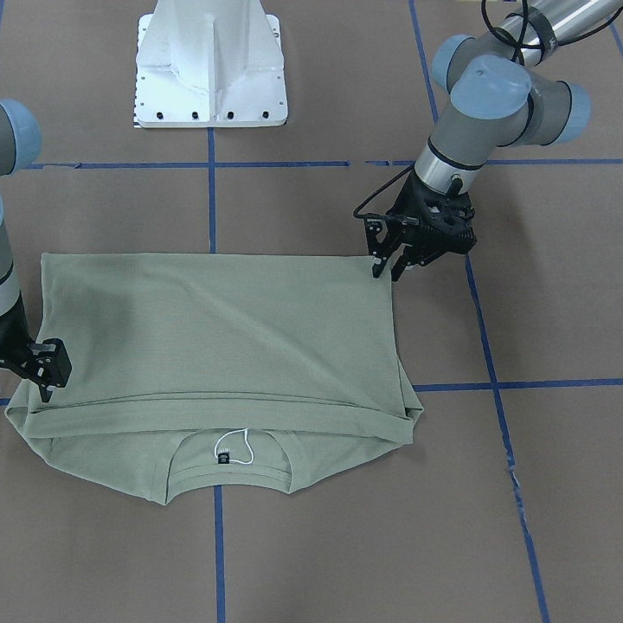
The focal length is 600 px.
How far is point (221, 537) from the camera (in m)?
0.756
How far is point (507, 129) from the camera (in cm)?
68.3
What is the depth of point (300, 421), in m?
0.810
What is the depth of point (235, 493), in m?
0.783
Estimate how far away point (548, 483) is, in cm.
80.6
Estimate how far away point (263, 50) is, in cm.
103.8
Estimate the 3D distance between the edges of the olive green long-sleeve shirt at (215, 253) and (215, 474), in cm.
32.8
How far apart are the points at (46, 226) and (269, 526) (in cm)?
56.2
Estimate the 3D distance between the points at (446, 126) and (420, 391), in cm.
36.1
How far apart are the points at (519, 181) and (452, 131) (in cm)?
39.1
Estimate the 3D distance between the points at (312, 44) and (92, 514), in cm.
90.7
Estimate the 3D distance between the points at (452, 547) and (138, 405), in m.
0.448
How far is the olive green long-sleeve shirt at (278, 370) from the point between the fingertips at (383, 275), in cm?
22.3
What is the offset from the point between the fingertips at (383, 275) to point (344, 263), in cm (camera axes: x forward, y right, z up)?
1.0, -5.8, 1.9
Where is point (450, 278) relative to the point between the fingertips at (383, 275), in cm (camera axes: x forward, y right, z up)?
2.1, 10.8, -0.3
